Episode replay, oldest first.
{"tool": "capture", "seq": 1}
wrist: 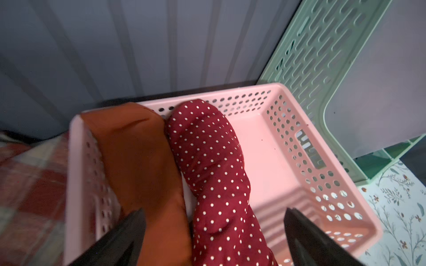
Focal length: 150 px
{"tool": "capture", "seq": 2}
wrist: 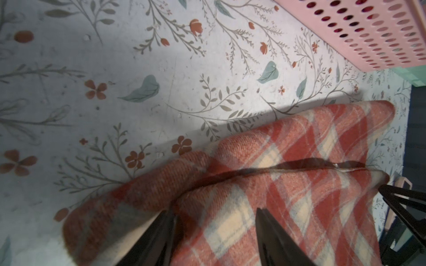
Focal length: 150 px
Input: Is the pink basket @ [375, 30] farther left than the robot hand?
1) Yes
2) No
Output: 2)
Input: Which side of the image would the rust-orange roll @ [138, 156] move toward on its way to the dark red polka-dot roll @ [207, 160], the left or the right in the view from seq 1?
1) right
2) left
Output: 1)
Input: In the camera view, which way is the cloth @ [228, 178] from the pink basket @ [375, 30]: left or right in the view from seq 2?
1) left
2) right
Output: 1)
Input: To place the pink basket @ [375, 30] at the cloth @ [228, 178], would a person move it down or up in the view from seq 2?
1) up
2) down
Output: 2)
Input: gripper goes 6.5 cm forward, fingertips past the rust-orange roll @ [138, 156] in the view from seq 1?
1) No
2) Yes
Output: 1)
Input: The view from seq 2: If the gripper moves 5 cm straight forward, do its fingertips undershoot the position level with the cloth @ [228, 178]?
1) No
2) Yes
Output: 1)
